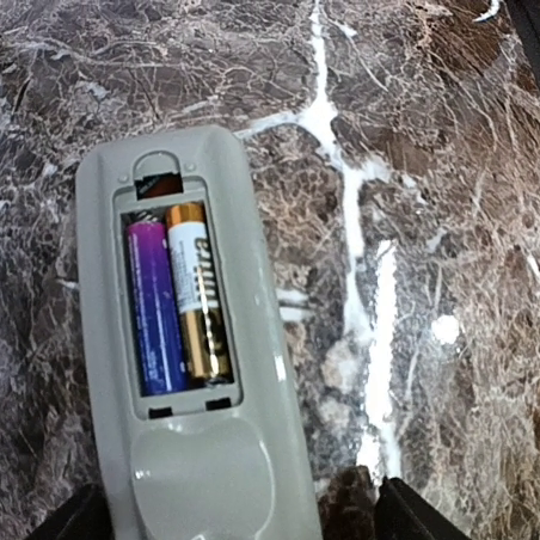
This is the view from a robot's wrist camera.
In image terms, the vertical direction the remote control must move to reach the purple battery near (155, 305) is up.
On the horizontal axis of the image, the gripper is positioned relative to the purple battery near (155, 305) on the right.
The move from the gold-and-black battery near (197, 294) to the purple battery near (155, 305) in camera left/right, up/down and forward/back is 1.0 centimeters left, 0.2 centimeters down and 0.1 centimeters back.
